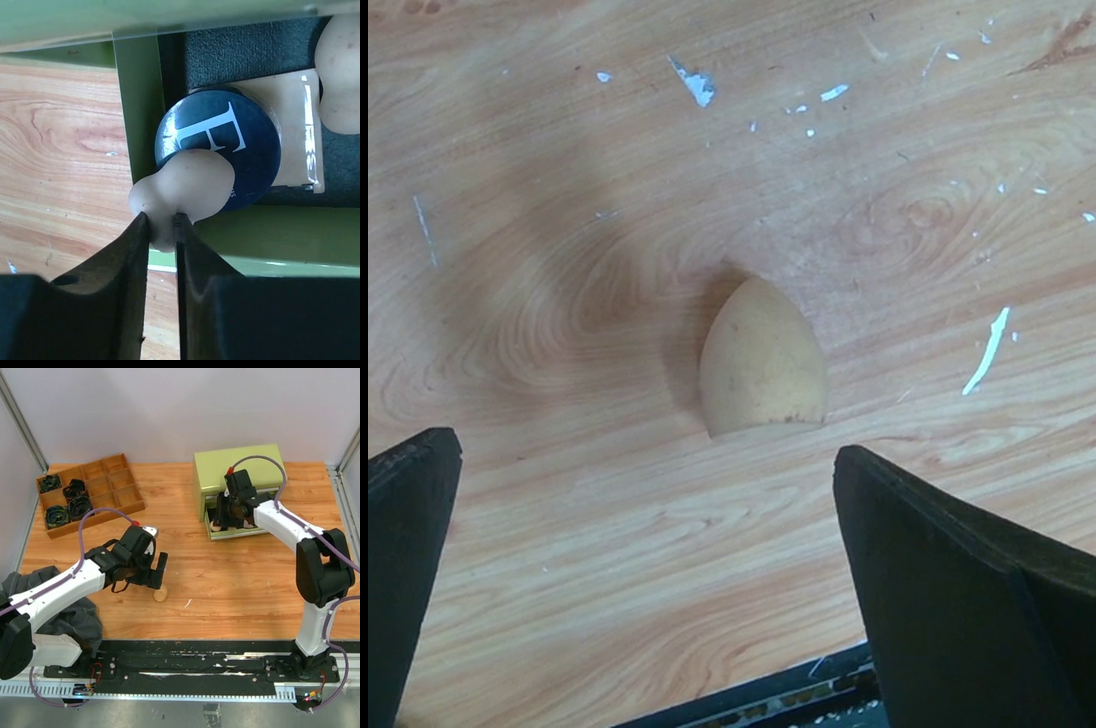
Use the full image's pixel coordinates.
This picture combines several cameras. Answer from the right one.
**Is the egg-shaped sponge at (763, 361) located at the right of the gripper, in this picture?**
yes

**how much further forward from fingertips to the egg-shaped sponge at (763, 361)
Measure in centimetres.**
approx. 4.2 cm

